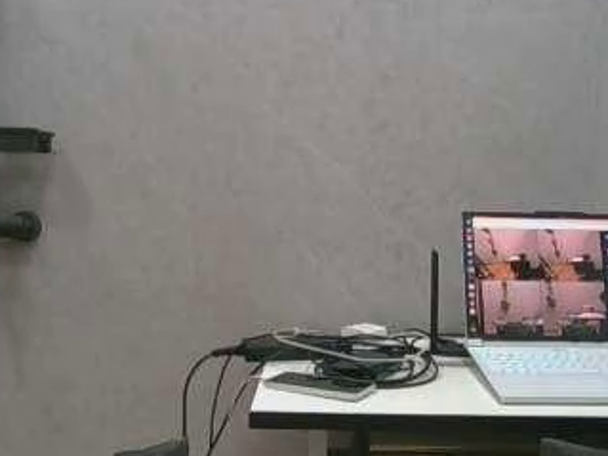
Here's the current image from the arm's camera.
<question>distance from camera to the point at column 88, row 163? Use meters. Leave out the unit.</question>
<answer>1.504</answer>
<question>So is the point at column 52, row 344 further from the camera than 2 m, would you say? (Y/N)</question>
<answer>N</answer>
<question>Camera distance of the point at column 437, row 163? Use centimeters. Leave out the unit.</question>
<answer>148.4</answer>
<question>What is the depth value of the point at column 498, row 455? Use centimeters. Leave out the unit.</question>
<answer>99.8</answer>
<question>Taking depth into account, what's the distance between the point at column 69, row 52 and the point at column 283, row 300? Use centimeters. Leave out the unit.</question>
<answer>64.0</answer>
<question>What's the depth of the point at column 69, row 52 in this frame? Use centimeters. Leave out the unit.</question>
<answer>149.4</answer>
